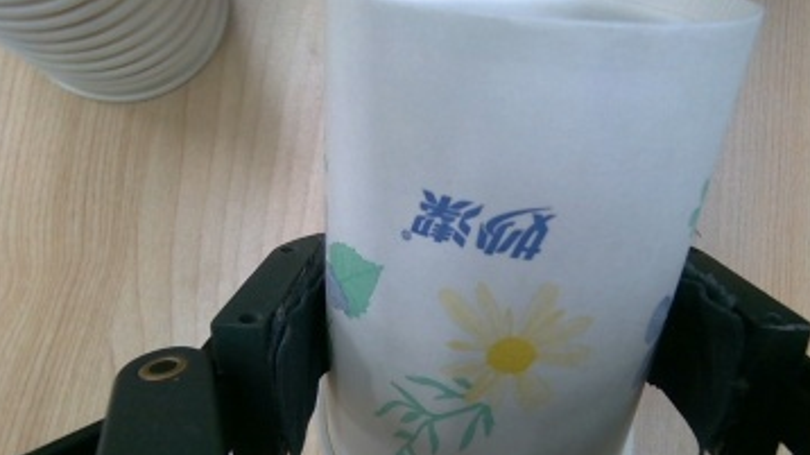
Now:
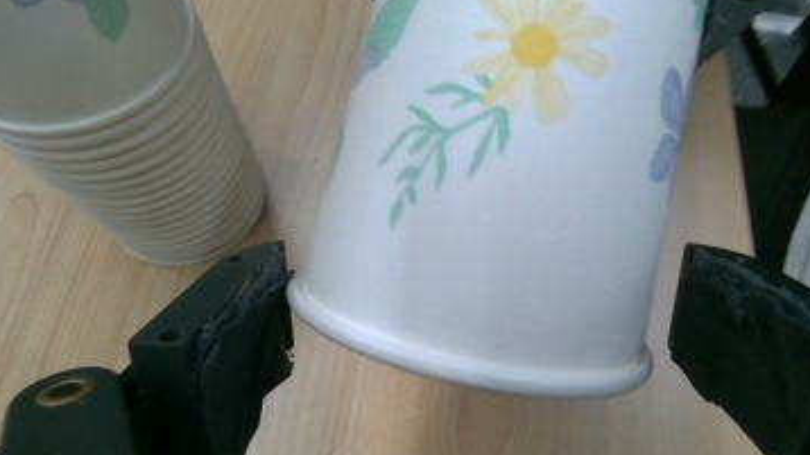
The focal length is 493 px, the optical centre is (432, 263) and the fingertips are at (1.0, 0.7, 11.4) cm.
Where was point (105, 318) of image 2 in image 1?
[42, 170]
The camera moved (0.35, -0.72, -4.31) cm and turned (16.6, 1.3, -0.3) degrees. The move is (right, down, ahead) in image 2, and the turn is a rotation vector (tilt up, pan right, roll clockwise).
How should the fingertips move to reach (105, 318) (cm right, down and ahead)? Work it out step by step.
In image 1: (42, 170)
Lens distortion: small
With the camera's turn undone = (42, 170) rotated by (-16.6, -1.3, 0.3) degrees = (29, 312)
Shift in x = 29 - 105 = -76 px
Pixels from centre = 29 - 432 = -403 px
Depth = (focal length × move right - pixels from centre × move ahead) / shift = (493 × 0.35 - (-403) × (-4.31)) / (-76) = (172.55 - 1736.93) / (-76) = -1564.38 / (-76) = 20.6 cm
Right of the camera ≈ -13.8 cm
Down from the camera ≈ 2.3 cm
Offset = (right, down, depth) - fingertips = (-13.8, 2.3, 20.6) - (1.0, 0.7, 11.4) = (-14.8, 1.6, 9.2) cm
Would the fingertips close on that exact spot? no
